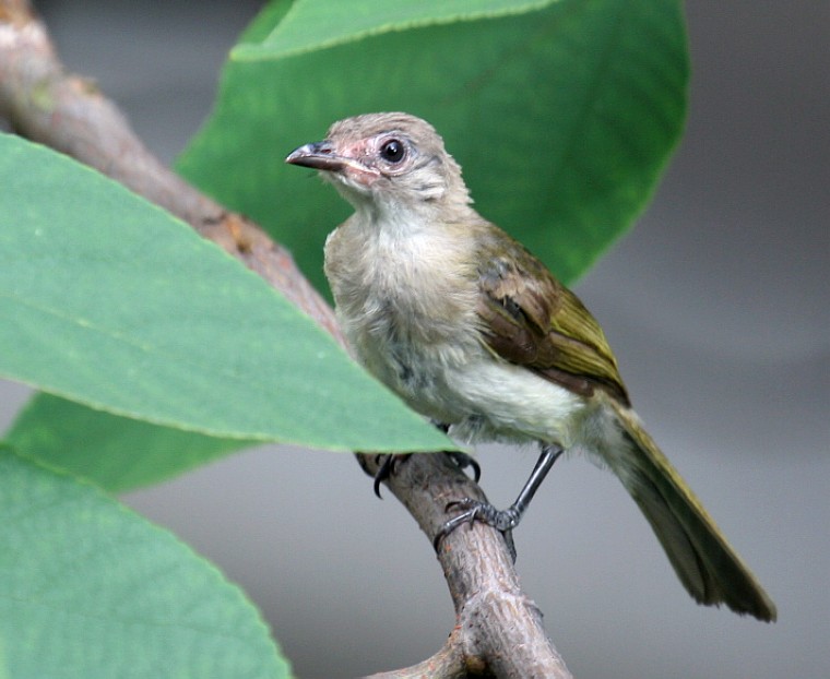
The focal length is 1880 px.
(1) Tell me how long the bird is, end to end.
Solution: It measures roughly 158 mm.
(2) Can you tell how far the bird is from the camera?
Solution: About 451 mm from the camera.
